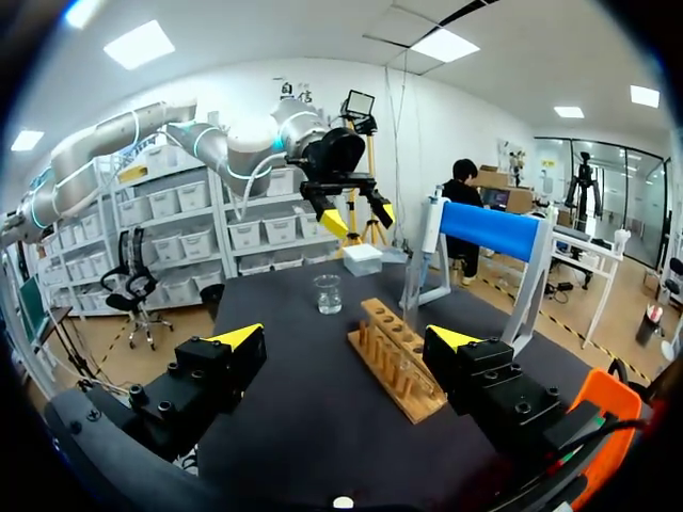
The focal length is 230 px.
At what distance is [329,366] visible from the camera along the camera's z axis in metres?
0.379

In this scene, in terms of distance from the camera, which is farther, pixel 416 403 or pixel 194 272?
pixel 194 272

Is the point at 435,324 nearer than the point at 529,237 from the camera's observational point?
No

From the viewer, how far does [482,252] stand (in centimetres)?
260.3

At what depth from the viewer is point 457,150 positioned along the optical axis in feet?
9.684

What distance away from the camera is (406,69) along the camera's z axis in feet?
7.389

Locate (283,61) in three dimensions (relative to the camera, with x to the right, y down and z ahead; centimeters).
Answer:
(-72.1, -215.7, 184.2)

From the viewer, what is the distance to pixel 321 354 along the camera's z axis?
409mm

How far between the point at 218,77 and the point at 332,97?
138.3cm

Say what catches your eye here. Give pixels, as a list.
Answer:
- beaker (328,293)

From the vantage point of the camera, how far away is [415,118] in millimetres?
2585

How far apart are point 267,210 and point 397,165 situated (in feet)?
5.482

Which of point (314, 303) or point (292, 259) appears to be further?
point (292, 259)

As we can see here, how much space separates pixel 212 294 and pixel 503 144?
16.839ft

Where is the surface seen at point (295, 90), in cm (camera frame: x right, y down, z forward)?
(-56.9, -177.3, 201.4)

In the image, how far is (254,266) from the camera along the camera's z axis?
2053mm

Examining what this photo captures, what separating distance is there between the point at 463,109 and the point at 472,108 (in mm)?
262

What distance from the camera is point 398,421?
9.92 inches
